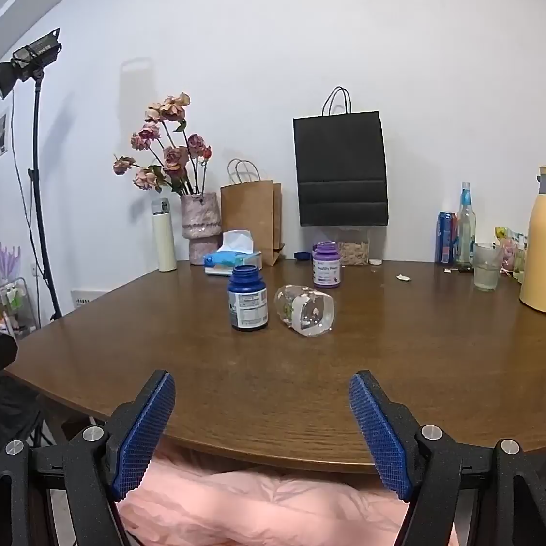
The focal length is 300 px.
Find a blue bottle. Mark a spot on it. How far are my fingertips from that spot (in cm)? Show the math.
Where the fingertips would meet: pixel (264, 374), depth ≈ 12.9 cm
Blue bottle: pixel (249, 304), depth ≈ 46.1 cm
Ahead = object depth − fingertip depth = 46.1 − 12.9 = 33.2 cm
Right of the fingertips ≈ -2.1 cm
Down from the fingertips ≈ -1.8 cm
Distance = √(ahead² + right² + down²) = √(33.2² + (-2.1)² + (-1.8)²) = 33.3 cm
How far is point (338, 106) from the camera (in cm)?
78.2
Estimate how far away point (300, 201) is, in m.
0.812
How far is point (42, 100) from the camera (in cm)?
105.5
